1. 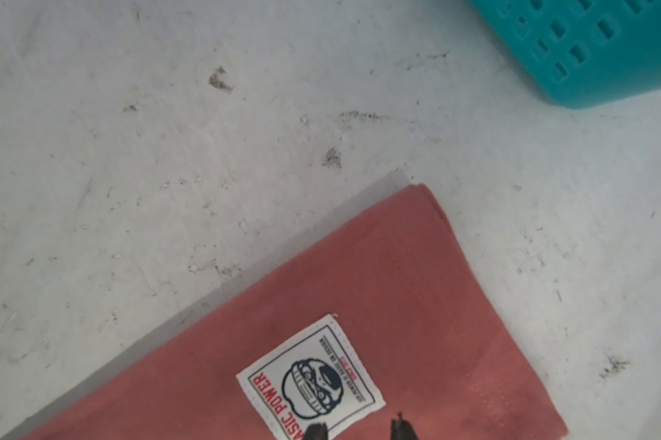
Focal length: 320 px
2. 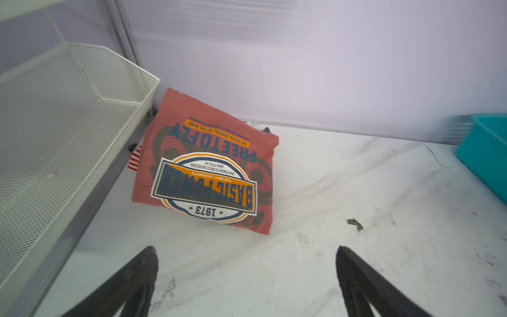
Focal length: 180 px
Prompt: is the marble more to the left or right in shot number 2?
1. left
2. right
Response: 2.

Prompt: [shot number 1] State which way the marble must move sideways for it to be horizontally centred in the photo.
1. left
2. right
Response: 2.

